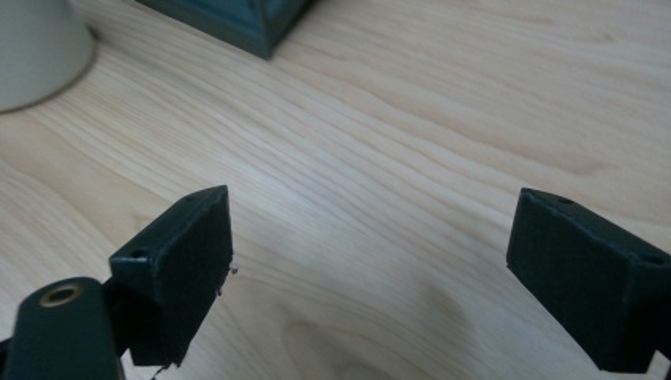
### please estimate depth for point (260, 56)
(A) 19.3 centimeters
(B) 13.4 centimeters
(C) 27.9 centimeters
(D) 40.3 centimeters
A

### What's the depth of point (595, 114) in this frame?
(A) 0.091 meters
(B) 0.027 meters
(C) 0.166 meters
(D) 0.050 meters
C

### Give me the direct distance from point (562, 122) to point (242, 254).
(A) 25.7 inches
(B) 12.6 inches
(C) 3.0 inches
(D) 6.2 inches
D

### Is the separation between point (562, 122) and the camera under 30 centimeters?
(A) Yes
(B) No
A

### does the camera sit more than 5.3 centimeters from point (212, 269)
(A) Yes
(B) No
A

